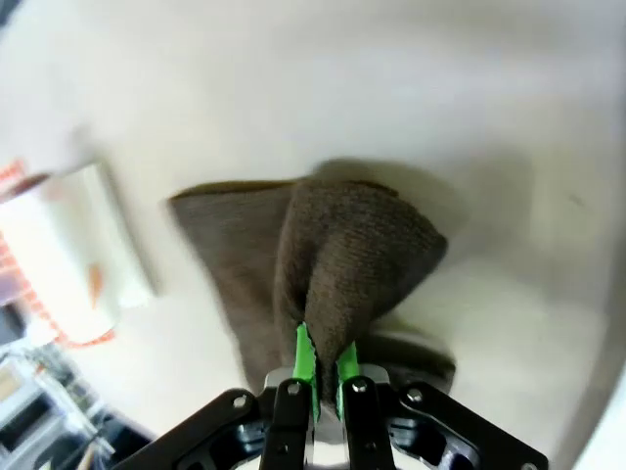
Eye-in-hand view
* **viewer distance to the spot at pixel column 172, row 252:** 217 millimeters.
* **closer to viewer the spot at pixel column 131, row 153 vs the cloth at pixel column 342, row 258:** The cloth at pixel column 342, row 258.
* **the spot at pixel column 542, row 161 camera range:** 104 millimeters.
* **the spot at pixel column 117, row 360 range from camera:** 389 millimeters.
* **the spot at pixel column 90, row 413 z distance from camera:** 1709 millimeters.
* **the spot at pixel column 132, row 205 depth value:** 214 millimeters.
